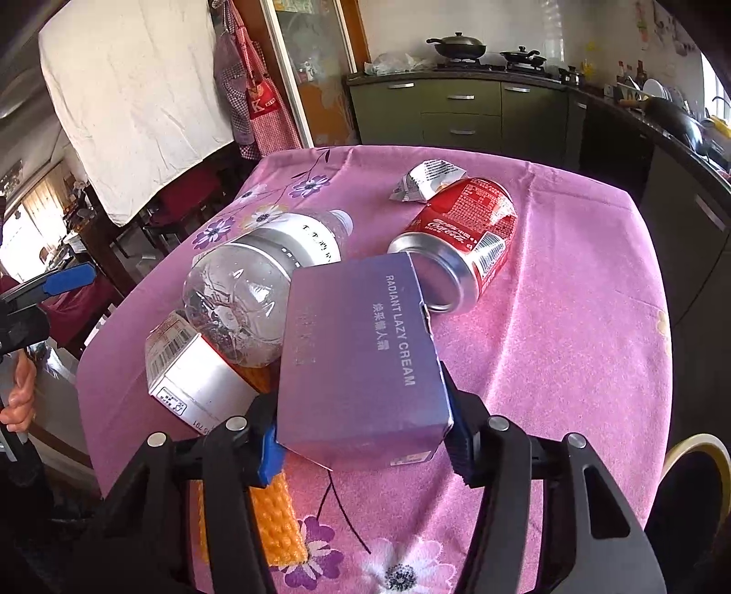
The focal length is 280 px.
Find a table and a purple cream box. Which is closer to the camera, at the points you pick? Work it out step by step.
Table: pixel (570, 320), depth ~ 16.2 cm
Purple cream box: pixel (360, 365), depth ~ 8.5 cm
Comparison: 8.5 < 16.2
Answer: purple cream box
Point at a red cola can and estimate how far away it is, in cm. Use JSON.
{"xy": [462, 238], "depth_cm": 15.2}
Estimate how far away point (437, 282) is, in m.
0.16
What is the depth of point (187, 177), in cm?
126.4
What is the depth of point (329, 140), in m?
1.29
